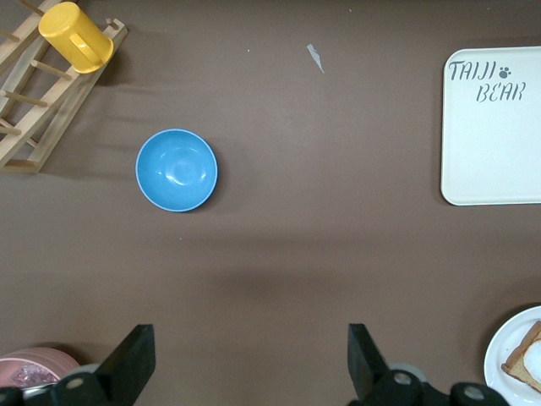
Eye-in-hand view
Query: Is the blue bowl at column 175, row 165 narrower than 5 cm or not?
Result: no
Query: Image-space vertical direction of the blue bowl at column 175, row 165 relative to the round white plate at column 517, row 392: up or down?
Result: up
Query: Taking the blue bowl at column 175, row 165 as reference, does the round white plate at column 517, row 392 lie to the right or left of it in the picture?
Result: right
